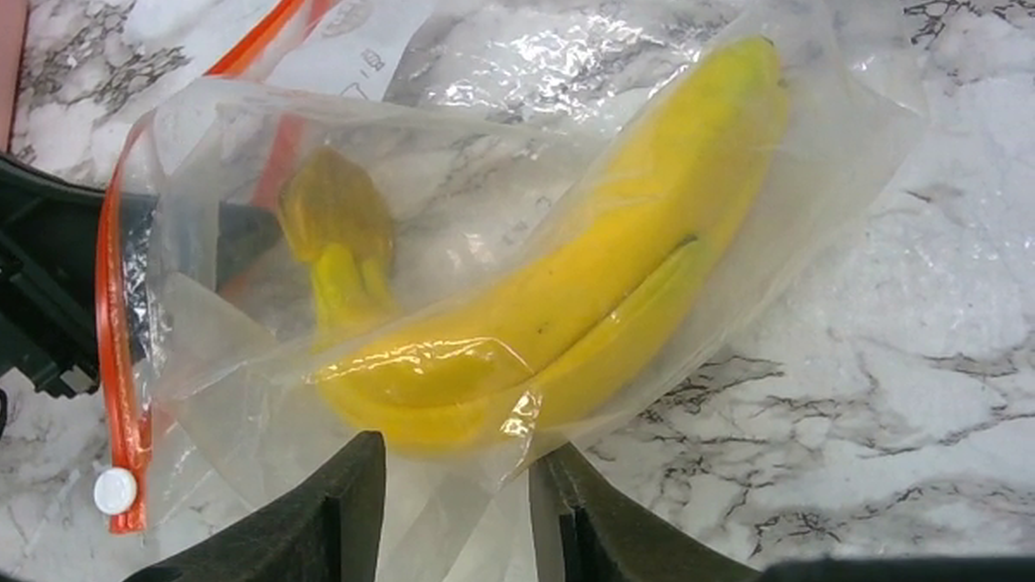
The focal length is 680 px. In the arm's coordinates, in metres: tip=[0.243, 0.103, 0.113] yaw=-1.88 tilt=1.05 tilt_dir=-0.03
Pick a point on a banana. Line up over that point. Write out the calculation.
Banana: at (620, 255)
Where the gripper would land: (500, 442)
Offset right in the image ≈ 0.031 m
Offset up in the image ≈ 0.045 m
Image right, in the arm's axes = (cos(yaw), sin(yaw)) = (cos(-1.88), sin(-1.88)) = (-0.304, -0.953)
Image up, in the arm's axes = (-sin(yaw), cos(yaw)) = (0.953, -0.304)
Move = offset right × image right + offset up × image up = 0.031 × (-0.304, -0.953) + 0.045 × (0.953, -0.304) = (0.033, -0.043) m
Target = tip + move = (0.243, 0.103) + (0.033, -0.043) = (0.276, 0.060) m
Length of the move = √(0.033² + (-0.043)²) = 0.054 m
Lined up to begin with (within 0.02 m)? 0.054 ≥ 0.02, so no
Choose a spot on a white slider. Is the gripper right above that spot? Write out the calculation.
White slider: at (112, 491)
Where the gripper would land: (500, 442)
Offset right in the image ≈ -0.136 m
Offset up in the image ≈ -0.016 m
Image right, in the arm's axes = (cos(yaw), sin(yaw)) = (cos(-1.88), sin(-1.88)) = (-0.304, -0.953)
Image up, in the arm's axes = (-sin(yaw), cos(yaw)) = (0.953, -0.304)
Move = offset right × image right + offset up × image up = -0.136 × (-0.304, -0.953) + (-0.016) × (0.953, -0.304) = (0.026, 0.134) m
Target = tip + move = (0.243, 0.103) + (0.026, 0.134) = (0.269, 0.237) m
Length of the move = √(0.026² + 0.134²) = 0.136 m
Lined up (within 0.02 m)? 0.136 ≥ 0.02, so no
